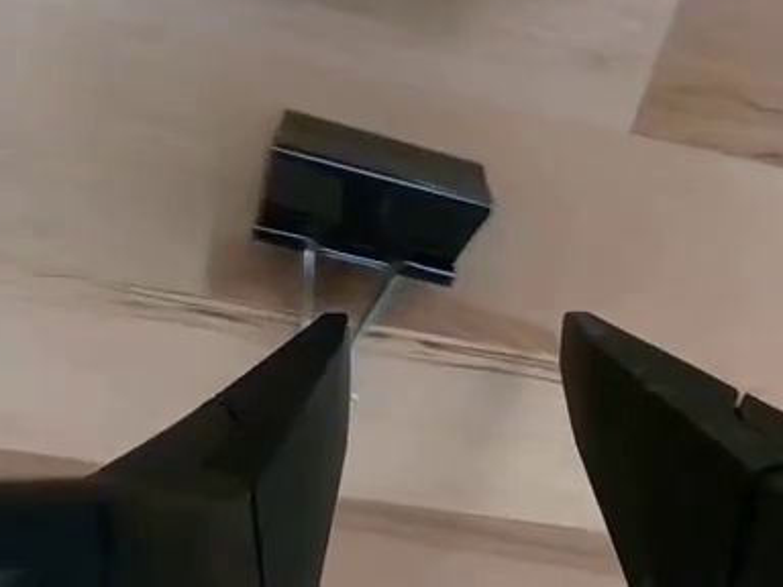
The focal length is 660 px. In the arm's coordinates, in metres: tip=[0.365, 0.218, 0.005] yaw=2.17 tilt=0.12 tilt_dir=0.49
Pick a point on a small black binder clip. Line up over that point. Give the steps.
Small black binder clip: pixel (374, 196)
Where the gripper would land: (463, 293)
Error right in the picture ≈ -0.016 m
Error up in the picture ≈ 0.023 m
Picture right, in the arm's axes = (cos(yaw), sin(yaw)) = (cos(2.17), sin(2.17)) = (-0.564, 0.826)
Picture up, in the arm's axes = (-sin(yaw), cos(yaw)) = (-0.826, -0.564)
Move = error right · picture right + error up · picture up = -0.016 · (-0.564, 0.826) + 0.023 · (-0.826, -0.564) = (-0.010, -0.026) m
Goal = tip + move = (0.365, 0.218) + (-0.010, -0.026) = (0.355, 0.192) m
Distance to move = √((-0.010)² + (-0.026)²) = 0.028 m
Lined up to begin with (within 0.02 m)? 0.028 ≥ 0.02, so no
